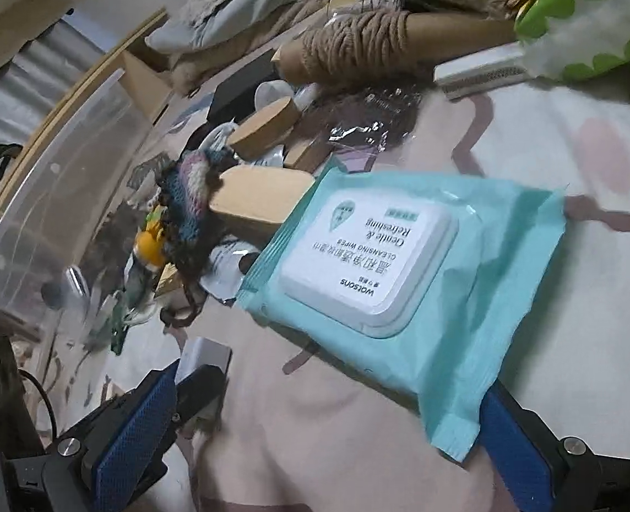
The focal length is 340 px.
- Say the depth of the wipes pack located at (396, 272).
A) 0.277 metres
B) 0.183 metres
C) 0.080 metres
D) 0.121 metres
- D) 0.121 metres
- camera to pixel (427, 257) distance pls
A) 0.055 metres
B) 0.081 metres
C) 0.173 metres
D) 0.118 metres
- D) 0.118 metres
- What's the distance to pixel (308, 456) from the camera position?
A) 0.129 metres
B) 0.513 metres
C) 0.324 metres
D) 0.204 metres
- A) 0.129 metres
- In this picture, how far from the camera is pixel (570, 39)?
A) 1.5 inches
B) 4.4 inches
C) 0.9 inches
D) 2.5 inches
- B) 4.4 inches
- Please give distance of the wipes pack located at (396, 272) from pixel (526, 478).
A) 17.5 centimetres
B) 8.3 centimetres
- B) 8.3 centimetres
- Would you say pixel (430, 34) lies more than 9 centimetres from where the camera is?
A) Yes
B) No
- A) Yes
